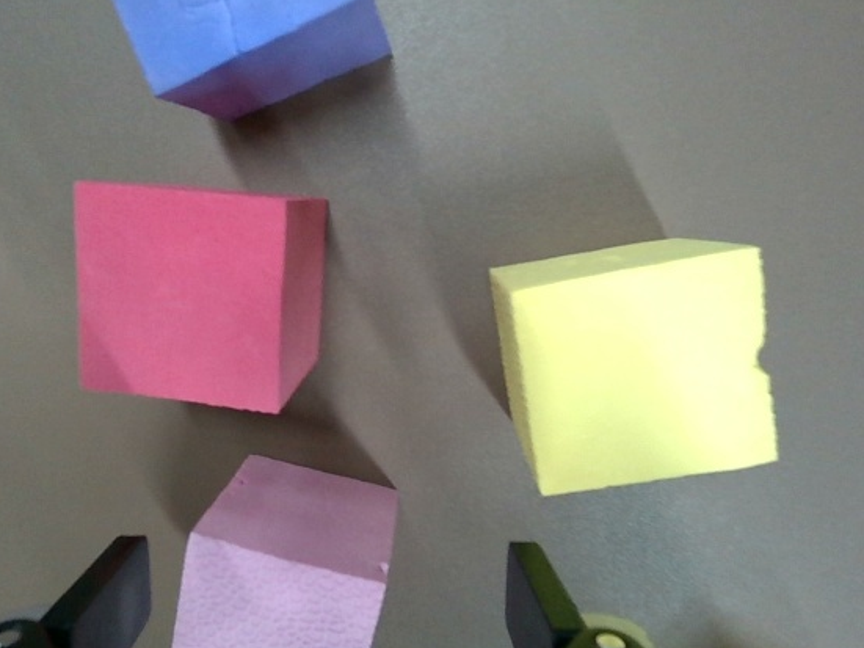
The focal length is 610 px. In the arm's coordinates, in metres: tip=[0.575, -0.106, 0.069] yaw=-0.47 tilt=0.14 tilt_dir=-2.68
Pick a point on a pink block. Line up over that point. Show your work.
Pink block: at (281, 604)
Going straight down, the gripper lands at: (356, 464)
Offset right in the picture ≈ -0.016 m
Offset up in the picture ≈ -0.017 m
Picture right, in the arm's axes = (cos(yaw), sin(yaw)) = (cos(-0.47), sin(-0.47)) = (0.892, -0.453)
Picture up, in the arm's axes = (-sin(yaw), cos(yaw)) = (0.453, 0.892)
Move = offset right × picture right + offset up × picture up = -0.016 × (0.892, -0.453) + (-0.017) × (0.453, 0.892) = (-0.022, -0.008) m
Target = tip + move = (0.575, -0.106) + (-0.022, -0.008) = (0.553, -0.114) m
Distance to move = √((-0.022)² + (-0.008)²) = 0.023 m
Lined up before the move (within 0.02 m)? 0.023 ≥ 0.02, so no
